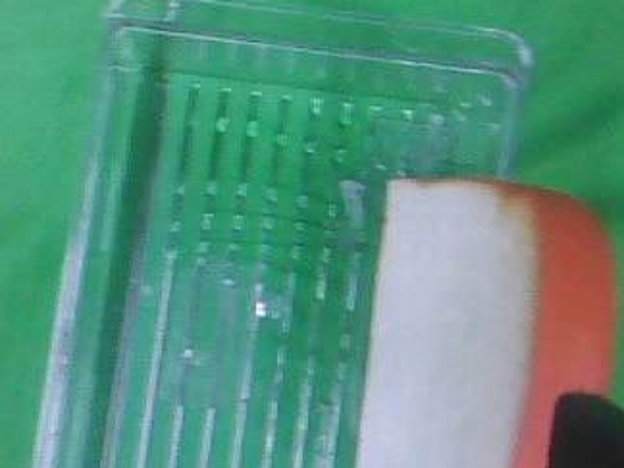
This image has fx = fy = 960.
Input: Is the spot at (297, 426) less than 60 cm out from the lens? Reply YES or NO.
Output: YES.
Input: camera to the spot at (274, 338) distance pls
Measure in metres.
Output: 0.348 m.
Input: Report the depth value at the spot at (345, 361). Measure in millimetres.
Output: 349 mm.
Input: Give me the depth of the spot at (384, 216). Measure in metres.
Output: 0.354 m.
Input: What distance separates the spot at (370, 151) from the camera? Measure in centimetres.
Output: 35.4 cm.
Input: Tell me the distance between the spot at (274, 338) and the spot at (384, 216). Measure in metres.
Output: 0.060 m.
